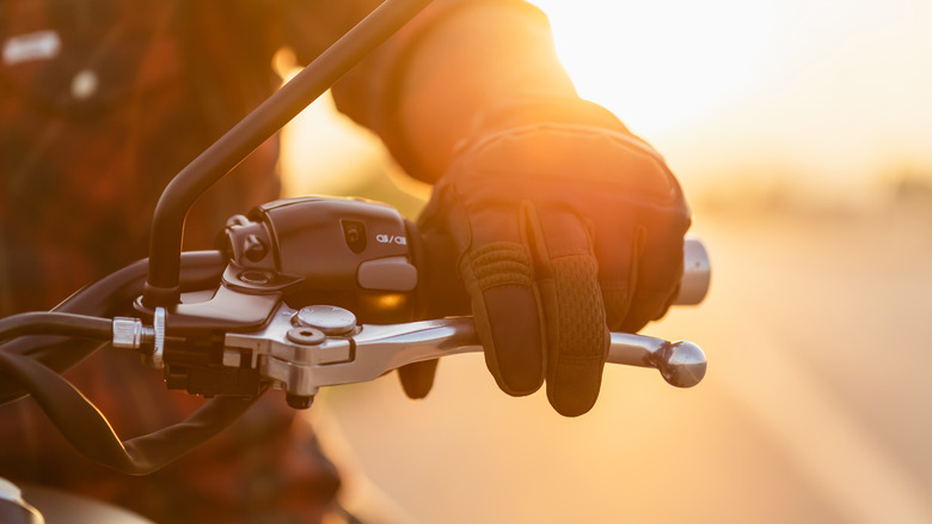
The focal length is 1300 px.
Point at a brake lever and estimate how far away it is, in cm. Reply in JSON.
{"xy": [392, 347], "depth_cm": 48.5}
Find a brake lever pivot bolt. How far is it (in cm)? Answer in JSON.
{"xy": [326, 320], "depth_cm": 47.7}
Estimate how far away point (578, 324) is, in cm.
50.6
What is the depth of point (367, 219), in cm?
51.6
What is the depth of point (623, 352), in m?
0.516
